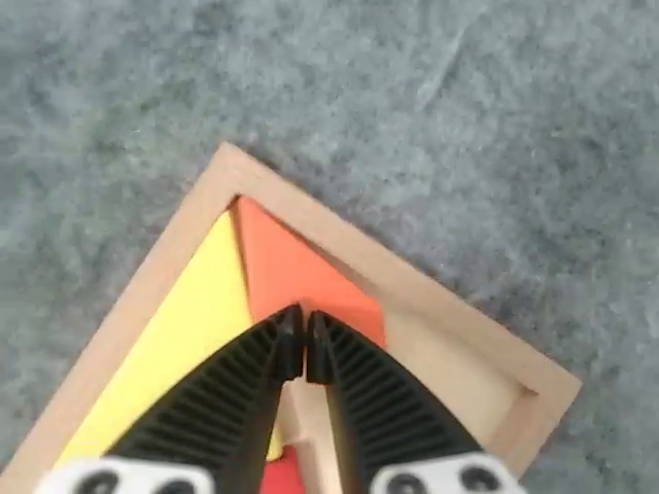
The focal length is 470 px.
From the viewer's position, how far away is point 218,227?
0.410 ft

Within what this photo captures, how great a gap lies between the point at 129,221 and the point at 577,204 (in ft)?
0.43

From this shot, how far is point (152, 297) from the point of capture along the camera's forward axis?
0.12m

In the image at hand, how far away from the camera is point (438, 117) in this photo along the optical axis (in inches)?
5.43

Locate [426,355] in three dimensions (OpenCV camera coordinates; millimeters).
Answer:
(30, 34, 139)

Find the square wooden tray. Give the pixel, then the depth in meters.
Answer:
(397, 275), 0.131 meters

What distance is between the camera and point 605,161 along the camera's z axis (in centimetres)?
14.3

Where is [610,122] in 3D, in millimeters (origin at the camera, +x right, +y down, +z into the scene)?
(86, -36, 142)

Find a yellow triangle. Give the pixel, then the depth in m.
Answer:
(191, 355), 0.126 m

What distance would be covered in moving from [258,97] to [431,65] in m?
0.05

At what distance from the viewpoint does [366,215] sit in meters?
0.14

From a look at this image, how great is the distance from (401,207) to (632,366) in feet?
0.29

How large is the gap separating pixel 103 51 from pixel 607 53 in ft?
0.48

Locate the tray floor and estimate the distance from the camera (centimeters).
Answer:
(443, 384), 14.0 centimeters

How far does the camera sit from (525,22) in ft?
0.45

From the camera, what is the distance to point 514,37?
13.8 centimetres

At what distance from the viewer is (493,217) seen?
0.14 m
